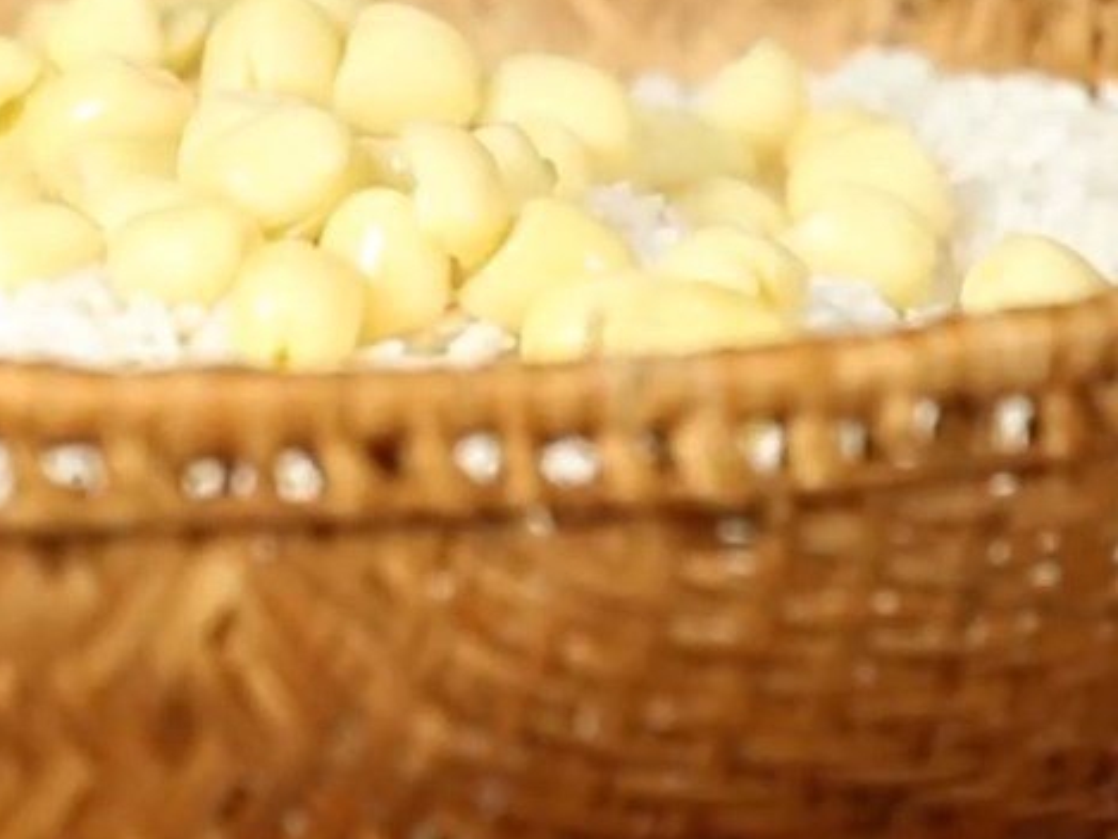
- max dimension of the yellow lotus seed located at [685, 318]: 15mm
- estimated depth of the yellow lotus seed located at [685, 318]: 489mm
